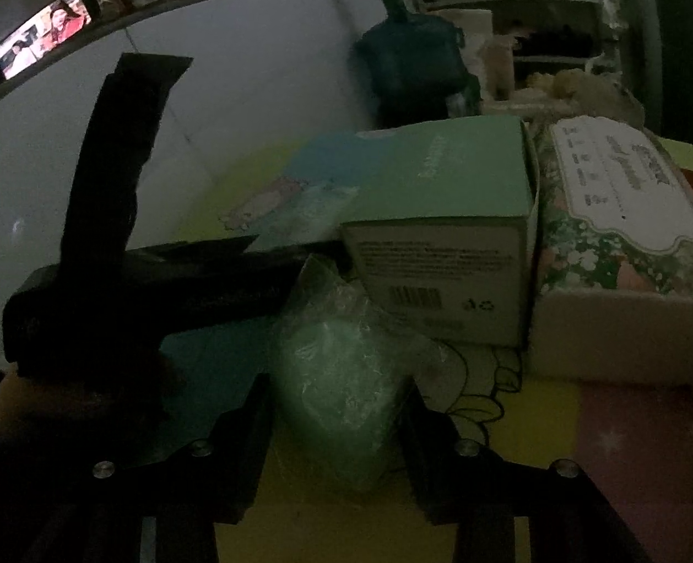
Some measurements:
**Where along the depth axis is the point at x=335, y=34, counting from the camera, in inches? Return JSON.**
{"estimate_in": 26}

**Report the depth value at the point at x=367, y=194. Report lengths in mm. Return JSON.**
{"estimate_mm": 123}

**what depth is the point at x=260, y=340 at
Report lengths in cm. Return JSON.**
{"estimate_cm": 18}

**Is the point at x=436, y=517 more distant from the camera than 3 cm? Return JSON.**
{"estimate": true}

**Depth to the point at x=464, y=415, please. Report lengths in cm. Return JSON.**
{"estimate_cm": 12}

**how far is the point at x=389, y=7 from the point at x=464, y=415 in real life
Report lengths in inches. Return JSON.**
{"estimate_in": 36}

